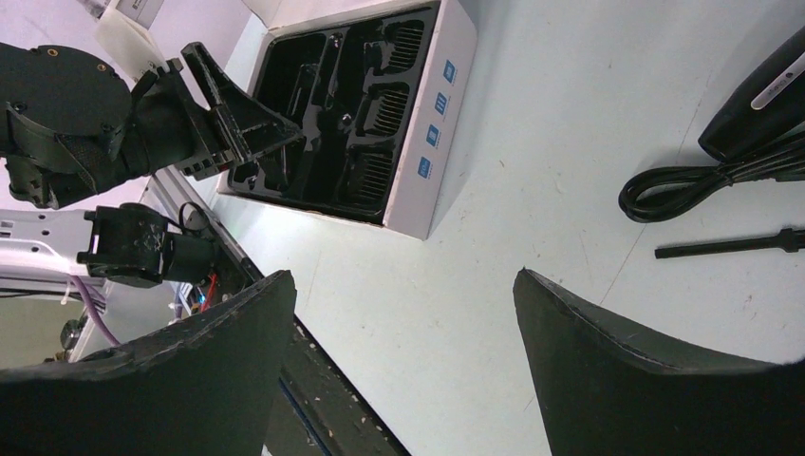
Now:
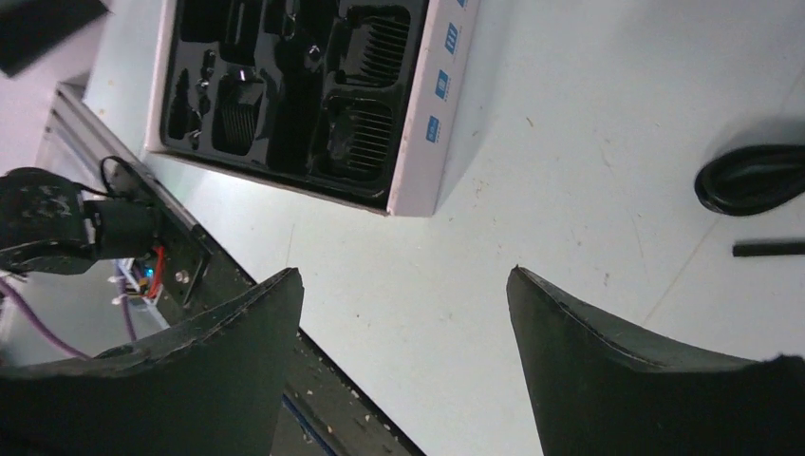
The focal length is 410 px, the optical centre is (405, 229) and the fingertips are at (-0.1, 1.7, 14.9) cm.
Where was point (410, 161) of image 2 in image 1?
[402, 186]
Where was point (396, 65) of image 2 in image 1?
[399, 122]
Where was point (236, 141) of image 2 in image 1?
[281, 182]
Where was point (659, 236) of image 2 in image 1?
[599, 245]
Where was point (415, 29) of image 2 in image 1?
[412, 96]
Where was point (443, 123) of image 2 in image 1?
[435, 165]
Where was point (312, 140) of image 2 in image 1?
[339, 181]
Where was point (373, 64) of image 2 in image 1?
[383, 121]
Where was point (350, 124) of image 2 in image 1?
[364, 165]
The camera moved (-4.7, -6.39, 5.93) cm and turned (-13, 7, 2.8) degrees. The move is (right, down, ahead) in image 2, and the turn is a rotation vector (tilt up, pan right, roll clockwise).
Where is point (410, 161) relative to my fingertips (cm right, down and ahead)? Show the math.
In image 1: (402, 186)
Lens distortion: small
Without the rotation = (402, 186) rotated by (13, -7, -2.8) degrees = (345, 88)
Parallax in y = 88 - 161 = -73 px
Pixels from centre = 88 - 229 = -141 px
Depth = (focal length × move down - pixels from centre × move ahead) / parallax = (410 × (-6.39) - (-141) × 5.93) / (-73) = (-2619.9 - (-836.13)) / (-73) = -1783.77 / (-73) = 24.4 cm
Right of the camera = (x - centre x) × depth / focal length = (410 - 405) × 24.4 / 410 = 0.3 cm
Down from the camera = (y - centre y) × depth / focal length = (161 - 229) × 24.4 / 410 = -4.0 cm
Offset = (right, down, depth) - fingertips = (0.3, -4.0, 24.4) - (-0.1, 1.7, 14.9) = (0.4, -5.7, 9.5) cm
Between the fingers? no
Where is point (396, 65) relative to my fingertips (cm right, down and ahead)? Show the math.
In image 1: (399, 122)
Lens distortion: small
Without the rotation = (399, 122) rotated by (13, -7, -2.8) degrees = (337, 14)
Parallax in x = 337 - 396 = -59 px
Pixels from centre = 337 - 405 = -68 px
Depth = (focal length × move right - pixels from centre × move ahead) / parallax = (410 × (-4.7) - (-68) × 5.93) / (-59) = (-1927 - (-403.24)) / (-59) = -1523.76 / (-59) = 25.8 cm
Right of the camera = (x - centre x) × depth / focal length = (396 - 405) × 25.8 / 410 = -0.6 cm
Down from the camera = (y - centre y) × depth / focal length = (65 - 229) × 25.8 / 410 = -10.3 cm
Offset = (right, down, depth) - fingertips = (-0.6, -10.3, 25.8) - (-0.1, 1.7, 14.9) = (-0.5, -12.0, 10.9) cm
Between the fingers? no
